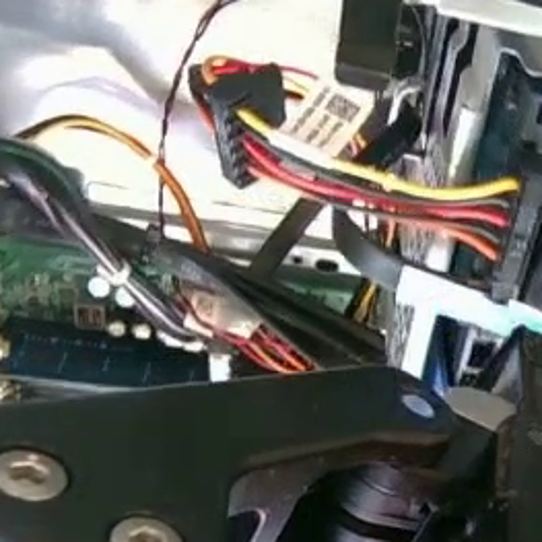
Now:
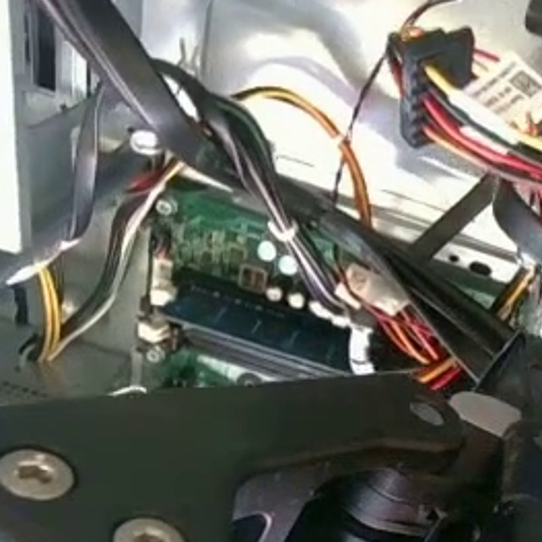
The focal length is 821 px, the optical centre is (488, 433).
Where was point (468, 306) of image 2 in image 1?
[323, 314]
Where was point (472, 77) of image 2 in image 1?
[287, 113]
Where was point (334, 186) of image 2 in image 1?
[158, 207]
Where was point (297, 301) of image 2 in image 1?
[143, 332]
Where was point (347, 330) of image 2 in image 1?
[203, 355]
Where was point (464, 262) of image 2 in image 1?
[309, 262]
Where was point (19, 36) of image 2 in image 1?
out of view
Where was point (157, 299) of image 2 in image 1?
out of view
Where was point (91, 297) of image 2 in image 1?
out of view
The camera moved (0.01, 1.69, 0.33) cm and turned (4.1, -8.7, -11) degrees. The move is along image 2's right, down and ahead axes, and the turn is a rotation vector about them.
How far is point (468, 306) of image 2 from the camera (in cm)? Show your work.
In image 1: (323, 314)
Lens distortion: small
With the camera's turn undone = (323, 314) rotated by (-4.1, 8.7, 11) degrees = (469, 358)
Shift in y = 358 − 306 = 52 px
Pixels from centre = 358 − 433 = -75 px
Depth = (focal length × move down − pixels from centre × move ahead) / shift = (821 × 1.69 − (-75) × 0.33) / 52 = (1387.49 − (-24.75)) / 52 = 1412.24 / 52 = 27.2 cm
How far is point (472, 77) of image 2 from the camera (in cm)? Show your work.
In image 1: (287, 113)
Lens distortion: small
With the camera's turn undone = (287, 113) rotated by (-4.1, 8.7, 11) degrees = (474, 165)
Shift in y = 165 − 77 = 88 px
Pixels from centre = 165 − 433 = -268 px
Depth = (focal length × move down − pixels from centre × move ahead) / shift = (821 × 1.69 − (-268) × 0.33) / 88 = (1387.49 − (-88.44)) / 88 = 1475.93 / 88 = 16.8 cm
